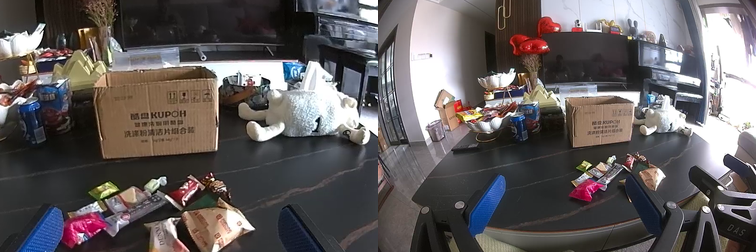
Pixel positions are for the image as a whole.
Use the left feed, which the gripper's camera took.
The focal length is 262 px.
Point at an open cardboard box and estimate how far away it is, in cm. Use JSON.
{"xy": [158, 113], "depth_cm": 48.3}
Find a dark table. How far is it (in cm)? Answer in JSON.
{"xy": [337, 195], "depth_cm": 36.9}
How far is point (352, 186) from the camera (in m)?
0.382
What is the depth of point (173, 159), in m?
0.517
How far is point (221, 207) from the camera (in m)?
0.331
